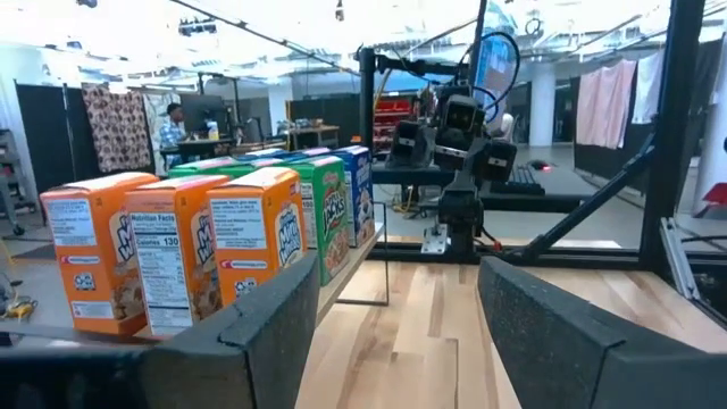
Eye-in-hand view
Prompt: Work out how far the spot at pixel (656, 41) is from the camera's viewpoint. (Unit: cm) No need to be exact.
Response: 438 centimeters

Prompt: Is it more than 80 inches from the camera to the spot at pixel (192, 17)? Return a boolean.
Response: true

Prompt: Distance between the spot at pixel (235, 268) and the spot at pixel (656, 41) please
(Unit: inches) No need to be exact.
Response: 230 inches

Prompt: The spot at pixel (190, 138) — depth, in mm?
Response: 4335 millimeters

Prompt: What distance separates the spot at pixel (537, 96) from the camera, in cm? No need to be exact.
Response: 458 centimeters

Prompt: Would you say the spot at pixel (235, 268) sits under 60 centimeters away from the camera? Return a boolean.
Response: true

